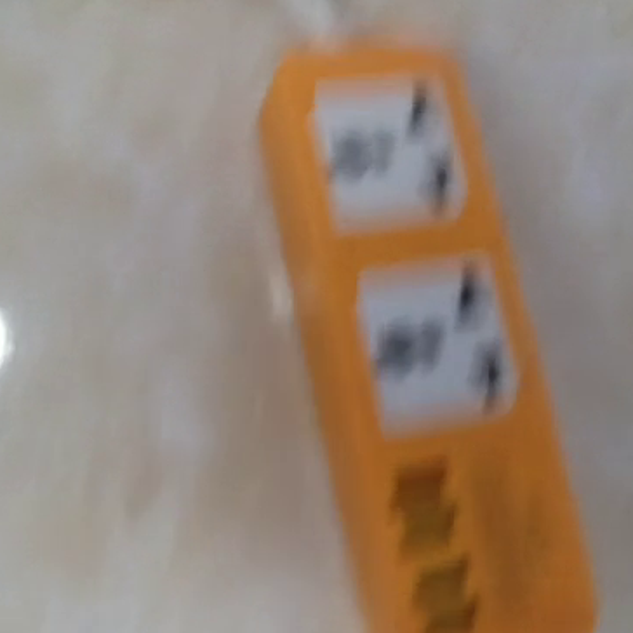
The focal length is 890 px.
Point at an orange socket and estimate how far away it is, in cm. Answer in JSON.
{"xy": [458, 506], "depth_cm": 19.3}
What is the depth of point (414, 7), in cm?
26.4
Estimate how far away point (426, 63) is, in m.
0.222
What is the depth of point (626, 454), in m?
0.237
